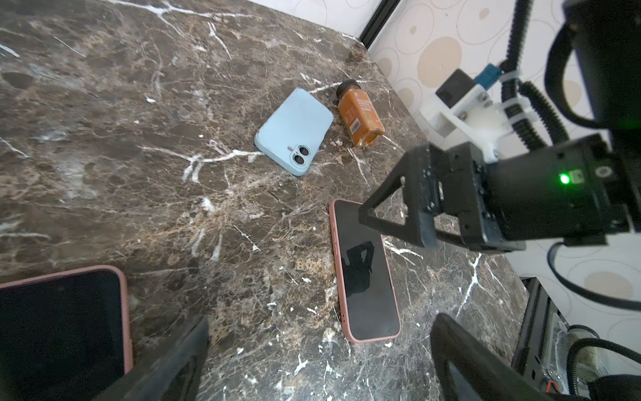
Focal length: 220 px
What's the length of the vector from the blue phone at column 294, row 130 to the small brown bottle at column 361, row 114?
119 mm
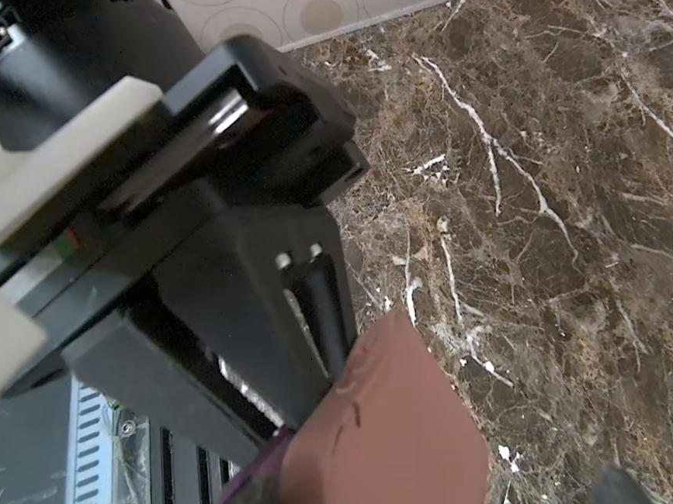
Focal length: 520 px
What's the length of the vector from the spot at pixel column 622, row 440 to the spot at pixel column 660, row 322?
102 mm
